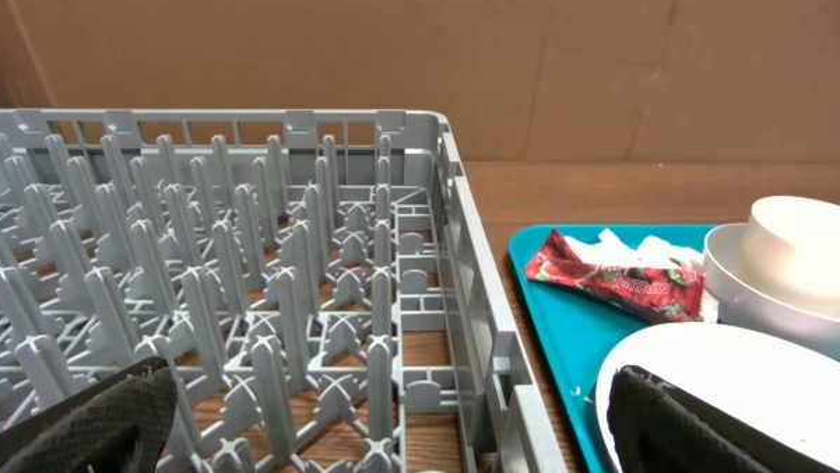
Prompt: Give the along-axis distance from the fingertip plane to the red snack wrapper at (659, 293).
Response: Around 19.8 centimeters.

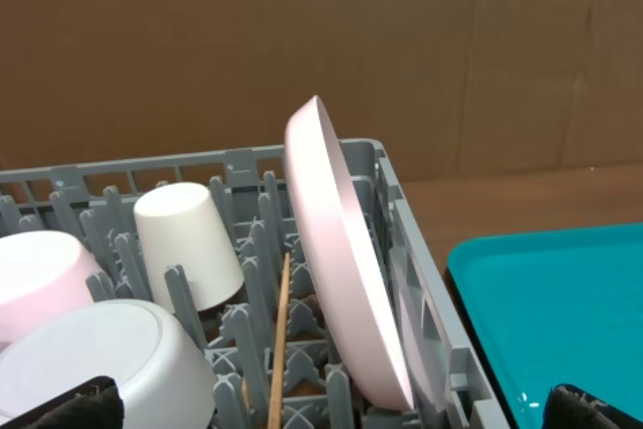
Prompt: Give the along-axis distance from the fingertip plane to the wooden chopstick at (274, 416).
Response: Around 11.6 centimeters.

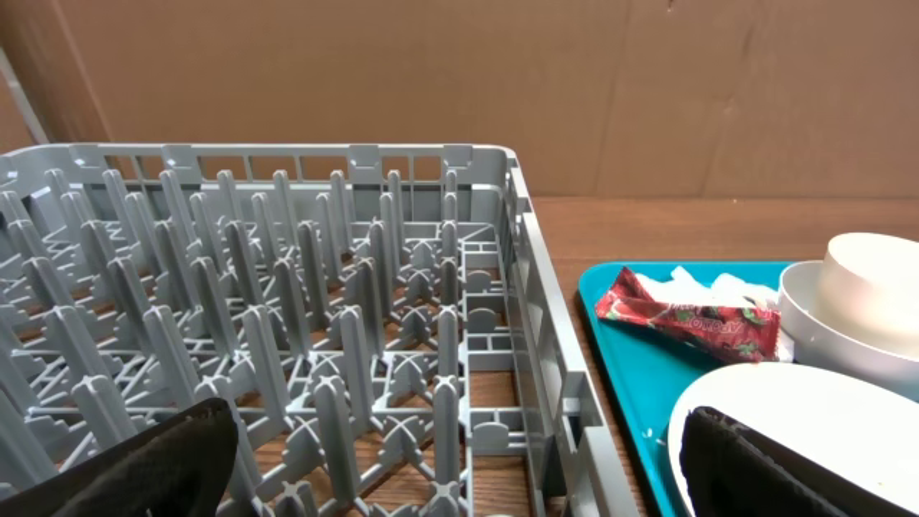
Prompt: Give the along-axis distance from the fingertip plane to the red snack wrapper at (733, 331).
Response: Around 19.9 centimeters.

